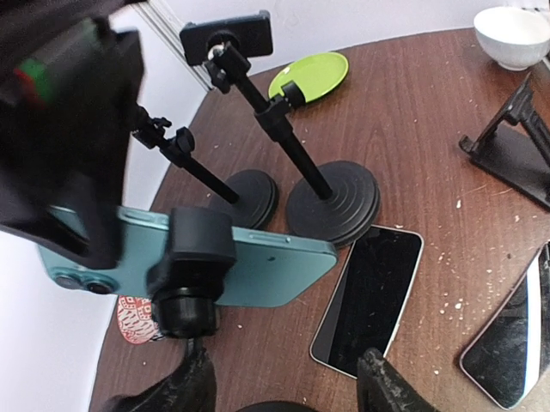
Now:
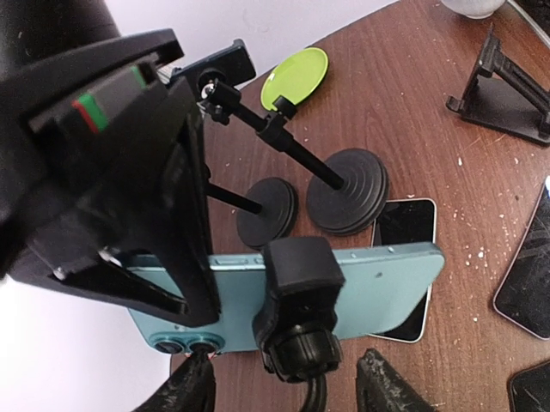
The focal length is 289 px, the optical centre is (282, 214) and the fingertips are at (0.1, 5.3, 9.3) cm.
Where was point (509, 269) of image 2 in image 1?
[484, 328]
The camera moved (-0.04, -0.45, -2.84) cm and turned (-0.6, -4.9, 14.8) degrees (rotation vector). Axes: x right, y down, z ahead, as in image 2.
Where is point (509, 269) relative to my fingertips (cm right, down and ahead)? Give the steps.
Match in image 1: (484, 328)
Lens distortion: significant, but it mostly cancels in the depth
With the camera's turn undone = (484, 328) rotated by (0.6, 4.9, -14.8) degrees = (547, 270)
Disparity in x = 547 - 509 = 38 px
Pixels from centre = 547 - 282 = 265 px
Depth = (focal length * move right - pixels from centre * move ahead) / disparity = (289 * (-0.04) - 265 * (-2.84)) / 38 = (-11.56 - (-752.6)) / 38 = 741.04 / 38 = 19.5 cm
Right of the camera ≈ 19.7 cm
Down from the camera ≈ 4.8 cm
From the fingertips = (right, down, depth) - fingertips = (19.7, 4.8, 19.5) - (0.1, 5.3, 9.3) = (19.6, -0.5, 10.2) cm
Between the fingers? no
